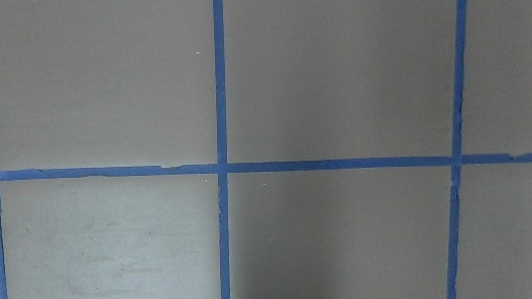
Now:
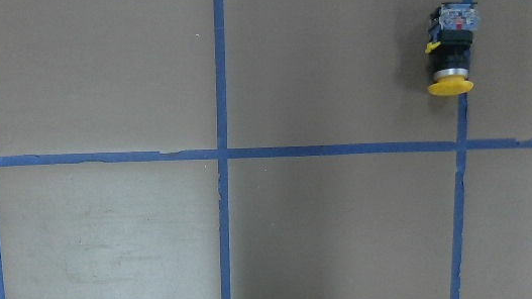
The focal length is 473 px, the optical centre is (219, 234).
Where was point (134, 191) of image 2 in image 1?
[136, 204]
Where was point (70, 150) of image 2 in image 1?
[73, 164]
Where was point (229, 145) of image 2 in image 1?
[229, 160]
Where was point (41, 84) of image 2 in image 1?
[46, 100]
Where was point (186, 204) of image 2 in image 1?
[187, 217]
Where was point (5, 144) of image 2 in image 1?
[10, 159]
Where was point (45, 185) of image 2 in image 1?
[49, 198]
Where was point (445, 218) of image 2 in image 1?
[441, 231]
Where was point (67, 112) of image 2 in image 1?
[70, 128]
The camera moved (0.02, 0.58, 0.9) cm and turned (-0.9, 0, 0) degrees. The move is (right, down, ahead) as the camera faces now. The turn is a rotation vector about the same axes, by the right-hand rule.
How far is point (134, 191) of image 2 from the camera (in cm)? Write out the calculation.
Same point in image 1: (136, 204)
Lens distortion: small
Corrected for the turn = (136, 204) rotated by (0.9, 0, 0) degrees = (136, 197)
Parallax in y = 197 - 191 = 6 px, too small to triangulate
Depth ~ 47.9 cm
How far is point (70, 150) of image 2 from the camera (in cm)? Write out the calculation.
Same point in image 1: (73, 164)
Lens distortion: small
Corrected for the turn = (73, 164) rotated by (0.9, 0, 0) degrees = (73, 156)
Parallax in y = 156 - 150 = 6 px, too small to triangulate
Depth ~ 47.4 cm
